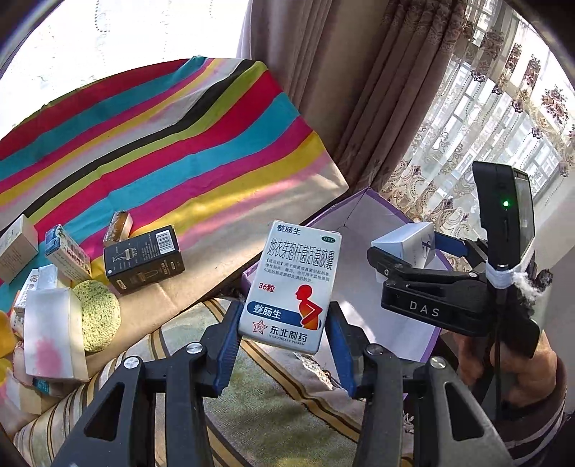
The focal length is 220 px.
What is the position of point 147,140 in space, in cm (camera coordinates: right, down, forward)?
(-28.3, -22.4, 35.8)

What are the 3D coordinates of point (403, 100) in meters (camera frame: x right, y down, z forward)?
(0.465, -0.575, 0.624)

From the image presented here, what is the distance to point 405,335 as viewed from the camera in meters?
0.329

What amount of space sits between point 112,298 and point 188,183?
20.3cm

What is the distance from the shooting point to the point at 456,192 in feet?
2.489

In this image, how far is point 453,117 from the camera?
2.043 feet

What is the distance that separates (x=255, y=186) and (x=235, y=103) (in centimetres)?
23.0

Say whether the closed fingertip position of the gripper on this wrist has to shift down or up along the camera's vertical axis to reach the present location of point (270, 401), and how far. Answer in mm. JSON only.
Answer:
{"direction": "down", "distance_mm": 60}

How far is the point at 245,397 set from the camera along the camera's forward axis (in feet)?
0.375

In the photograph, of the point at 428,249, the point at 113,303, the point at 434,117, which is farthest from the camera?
the point at 434,117

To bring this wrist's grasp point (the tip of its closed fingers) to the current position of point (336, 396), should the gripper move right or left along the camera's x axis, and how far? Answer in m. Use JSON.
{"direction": "right", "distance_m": 0.038}

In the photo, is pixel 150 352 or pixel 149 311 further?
pixel 149 311

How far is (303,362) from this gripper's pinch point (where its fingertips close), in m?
0.073

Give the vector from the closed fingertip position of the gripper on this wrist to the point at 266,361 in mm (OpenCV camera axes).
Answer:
(-12, 48, 18)

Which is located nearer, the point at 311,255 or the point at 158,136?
the point at 311,255

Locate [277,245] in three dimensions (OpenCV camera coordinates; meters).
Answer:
(-0.003, -0.002, 0.115)

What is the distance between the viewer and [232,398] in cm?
11.1

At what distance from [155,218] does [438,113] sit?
44.00 inches

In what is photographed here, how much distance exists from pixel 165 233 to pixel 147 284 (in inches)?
2.44

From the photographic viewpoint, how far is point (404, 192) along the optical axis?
101.1 centimetres

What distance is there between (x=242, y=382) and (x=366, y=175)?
1027 millimetres

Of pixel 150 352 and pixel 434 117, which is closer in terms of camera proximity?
pixel 150 352

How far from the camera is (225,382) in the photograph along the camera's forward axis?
0.070 metres

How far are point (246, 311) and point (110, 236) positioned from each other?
0.700 feet

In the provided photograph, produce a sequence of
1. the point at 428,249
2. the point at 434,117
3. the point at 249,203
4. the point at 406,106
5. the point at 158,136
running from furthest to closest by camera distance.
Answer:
the point at 434,117 > the point at 406,106 > the point at 158,136 > the point at 249,203 > the point at 428,249

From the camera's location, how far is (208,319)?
185 mm

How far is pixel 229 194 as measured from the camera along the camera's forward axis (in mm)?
309
